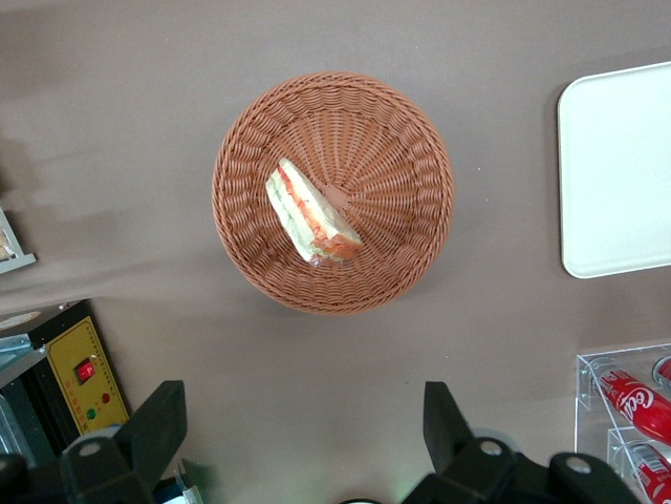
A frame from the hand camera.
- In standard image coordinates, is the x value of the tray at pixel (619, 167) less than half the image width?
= no
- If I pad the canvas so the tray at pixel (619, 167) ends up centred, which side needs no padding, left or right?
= left
